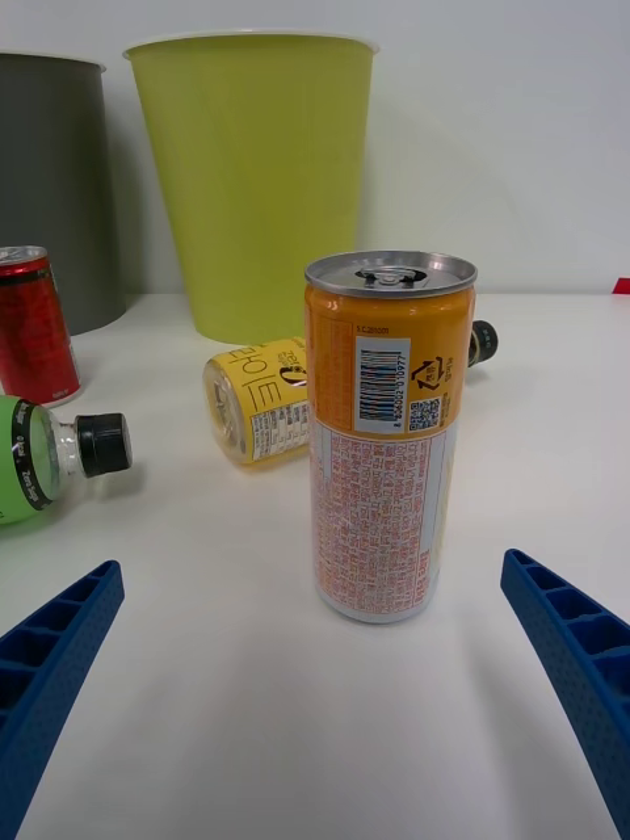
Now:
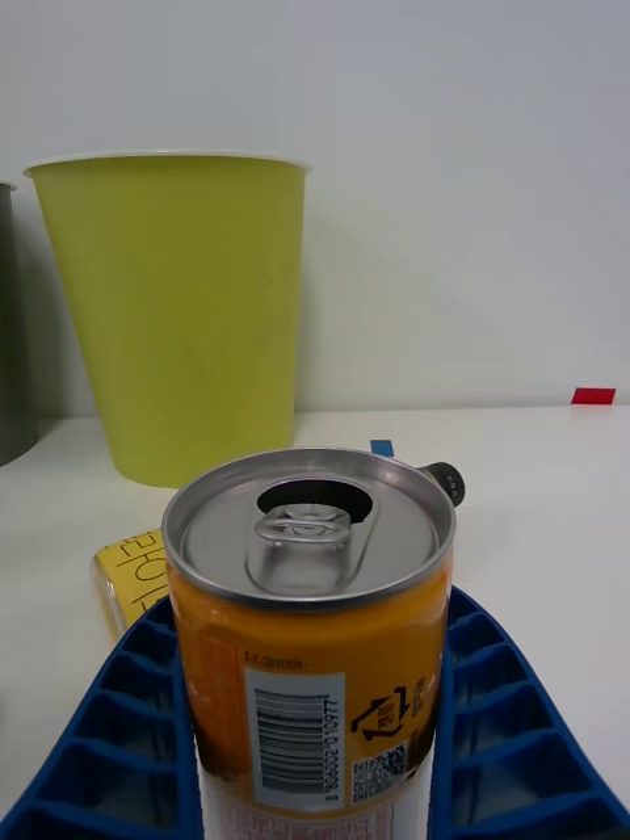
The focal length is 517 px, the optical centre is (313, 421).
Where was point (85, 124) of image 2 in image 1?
[165, 2]
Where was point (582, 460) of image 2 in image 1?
[610, 337]
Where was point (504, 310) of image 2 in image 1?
[554, 197]
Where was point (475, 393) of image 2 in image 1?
[519, 280]
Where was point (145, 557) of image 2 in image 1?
[248, 358]
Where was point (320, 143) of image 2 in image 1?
[387, 22]
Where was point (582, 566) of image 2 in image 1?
[590, 408]
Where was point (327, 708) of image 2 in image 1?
moved
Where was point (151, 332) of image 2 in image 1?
[234, 203]
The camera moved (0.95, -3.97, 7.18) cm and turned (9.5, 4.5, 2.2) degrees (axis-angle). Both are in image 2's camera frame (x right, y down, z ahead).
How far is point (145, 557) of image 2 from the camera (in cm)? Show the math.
In image 1: (248, 358)
Lens distortion: small
Without the rotation = (248, 358) rotated by (-9.5, -4.5, -2.2) degrees = (206, 447)
Disparity in y = 447 − 557 = -110 px
Pixels from centre = 447 − 421 = 26 px
Depth = (focal length × move down − pixels from centre × move ahead) / disparity = (517 × (-3.97) − 26 × 7.18) / (-110) = (-2052.49 − 186.68) / (-110) = -2239.17 / (-110) = 20.4 cm
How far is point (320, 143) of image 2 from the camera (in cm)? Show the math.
In image 1: (387, 22)
Lens distortion: small
Without the rotation = (387, 22) rotated by (-9.5, -4.5, -2.2) degrees = (328, 145)
Disparity in x = 328 − 320 = 8 px, too small to triangulate
Estimated depth ≈ 46.0 cm
